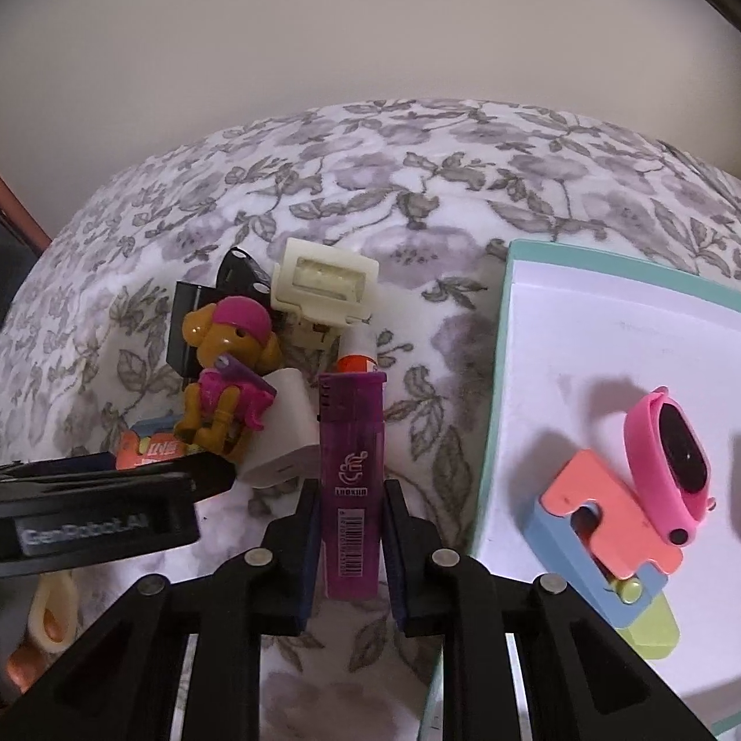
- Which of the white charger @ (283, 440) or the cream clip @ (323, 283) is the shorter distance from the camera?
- The white charger is closest.
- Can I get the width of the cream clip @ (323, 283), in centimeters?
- Somewhere near 5.3 cm.
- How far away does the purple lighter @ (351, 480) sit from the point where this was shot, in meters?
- It's about 0.105 m away.
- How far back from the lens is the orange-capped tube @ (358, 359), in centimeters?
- 15.9 cm.
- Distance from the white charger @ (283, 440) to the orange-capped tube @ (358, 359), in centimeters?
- I'd say 4.9 cm.
